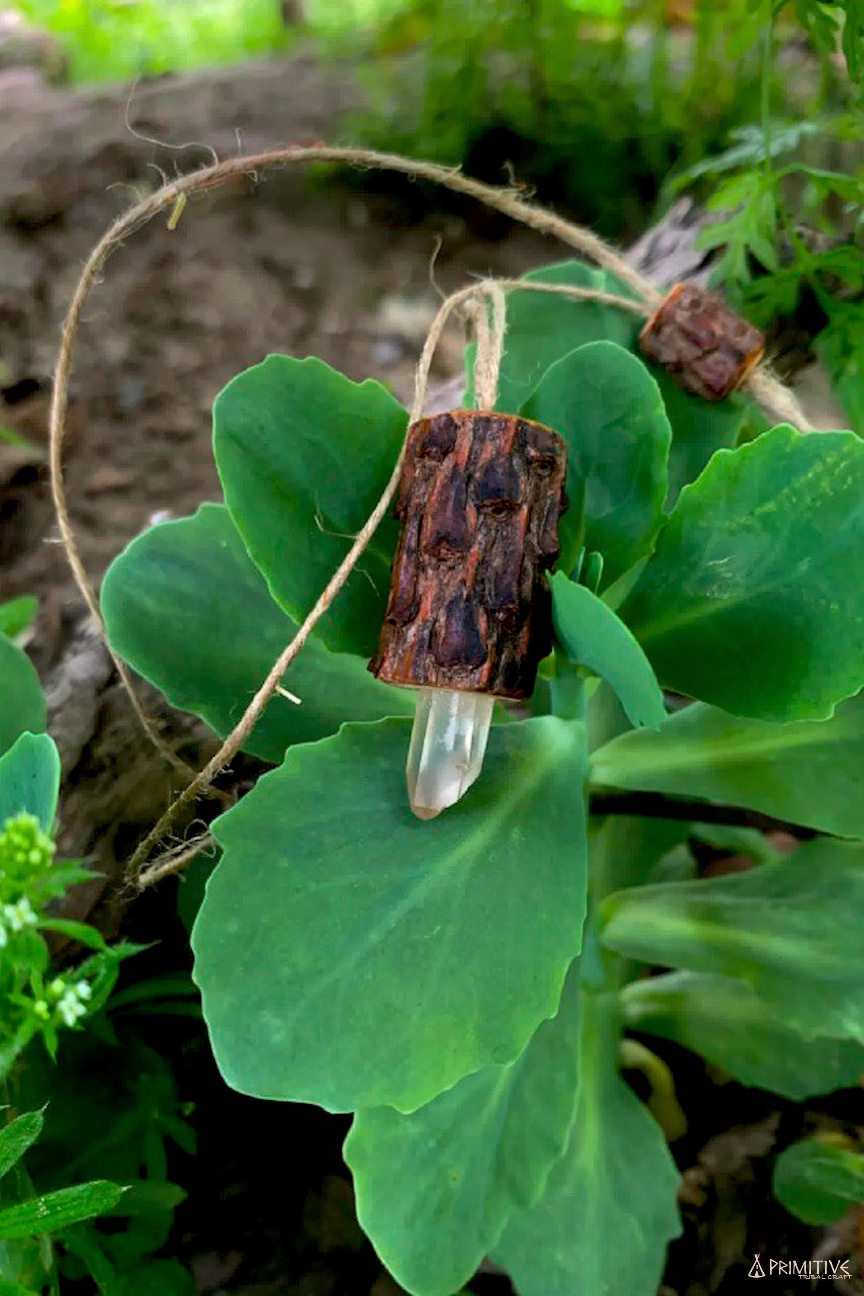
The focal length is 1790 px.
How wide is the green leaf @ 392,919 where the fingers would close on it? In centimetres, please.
It measures about 5.3 cm.
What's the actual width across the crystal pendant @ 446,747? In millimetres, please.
Around 11 mm across.
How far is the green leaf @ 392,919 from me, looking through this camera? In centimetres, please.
It's about 25.8 cm away.
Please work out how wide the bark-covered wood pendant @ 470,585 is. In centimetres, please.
The bark-covered wood pendant @ 470,585: about 2.3 cm.
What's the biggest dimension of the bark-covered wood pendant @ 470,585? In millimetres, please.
60 mm.
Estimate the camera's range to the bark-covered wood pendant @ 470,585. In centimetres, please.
About 26.6 cm.
